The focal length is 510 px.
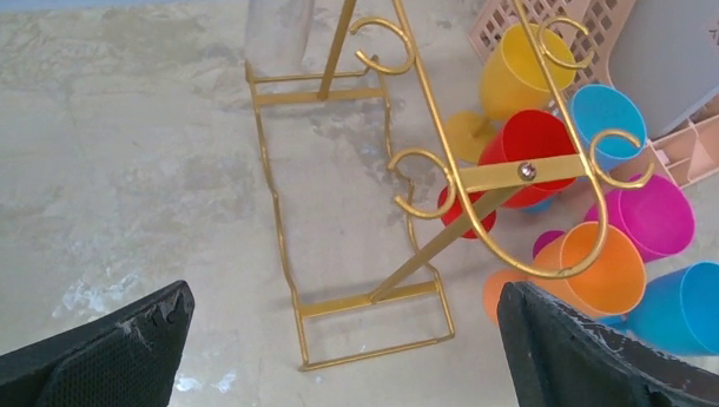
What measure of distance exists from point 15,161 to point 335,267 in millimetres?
340

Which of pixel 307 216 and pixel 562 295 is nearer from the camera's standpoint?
pixel 562 295

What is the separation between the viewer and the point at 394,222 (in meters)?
0.581

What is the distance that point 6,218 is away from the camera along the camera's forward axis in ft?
1.639

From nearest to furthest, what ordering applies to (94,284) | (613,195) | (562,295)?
(562,295)
(613,195)
(94,284)

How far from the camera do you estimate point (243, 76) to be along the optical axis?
613 mm

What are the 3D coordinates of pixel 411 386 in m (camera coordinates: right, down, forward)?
(0.054, 0.188, 0.518)

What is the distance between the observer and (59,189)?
52.0 centimetres

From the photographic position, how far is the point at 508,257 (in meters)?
0.224

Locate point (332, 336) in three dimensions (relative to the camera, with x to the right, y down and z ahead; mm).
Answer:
(-27, 137, 521)

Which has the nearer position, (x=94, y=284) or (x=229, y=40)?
(x=94, y=284)

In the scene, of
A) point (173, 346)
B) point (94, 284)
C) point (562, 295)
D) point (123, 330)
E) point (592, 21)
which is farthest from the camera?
point (592, 21)

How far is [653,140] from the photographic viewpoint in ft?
1.993

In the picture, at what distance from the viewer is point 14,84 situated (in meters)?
0.551

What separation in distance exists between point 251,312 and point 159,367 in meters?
0.397

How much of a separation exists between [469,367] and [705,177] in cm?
42.1

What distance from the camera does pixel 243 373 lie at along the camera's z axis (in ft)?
1.611

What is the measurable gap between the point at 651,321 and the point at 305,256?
0.346 m

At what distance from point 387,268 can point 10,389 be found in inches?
19.34

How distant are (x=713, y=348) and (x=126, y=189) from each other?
1.936 feet

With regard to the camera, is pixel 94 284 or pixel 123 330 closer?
pixel 123 330

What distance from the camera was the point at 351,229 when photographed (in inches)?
22.38

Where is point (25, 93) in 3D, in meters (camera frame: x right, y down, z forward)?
(-0.354, -0.116, 0.550)
